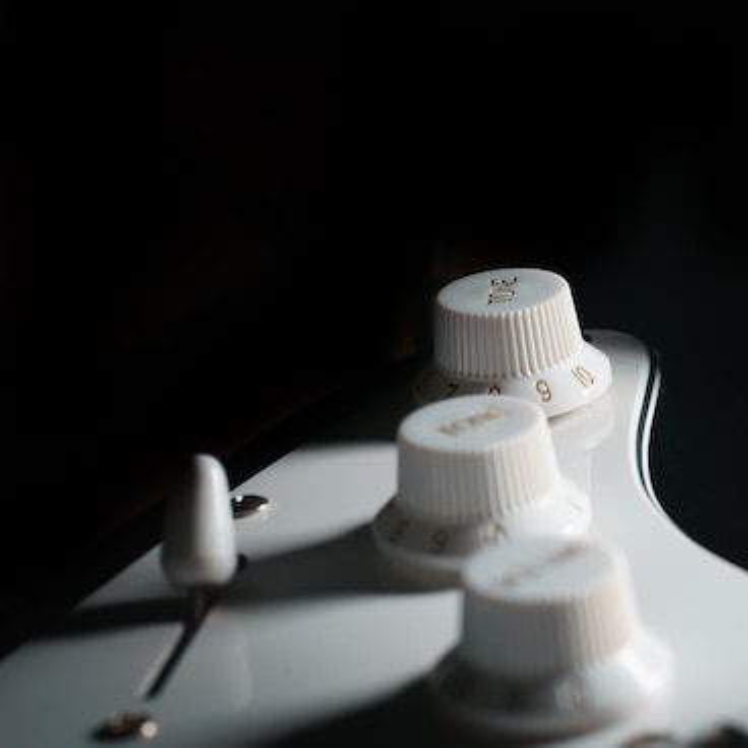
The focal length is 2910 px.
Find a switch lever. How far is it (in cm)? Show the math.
Pixel: (196, 549)
Edge pixels: (155, 696), (210, 456)
Span in pixels = √((210 − 155)² + (696 − 456)²) = 246 px
Physical span ≈ 2.8 cm
Depth = focal length × physical span / span in pixels = 2910 × 2.8 / 246 = 33.1 cm
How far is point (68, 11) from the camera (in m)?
0.375
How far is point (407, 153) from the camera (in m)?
0.439
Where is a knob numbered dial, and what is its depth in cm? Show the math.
Pixel: (549, 643)
Edge pixels: (427, 683), (639, 616)
Span in pixels = √((639 − 427)² + (683 − 616)²) = 222 px
Physical span ≈ 2.3 cm
Depth = focal length × physical span / span in pixels = 2910 × 2.3 / 222 = 30.1 cm
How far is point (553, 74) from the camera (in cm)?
44.0
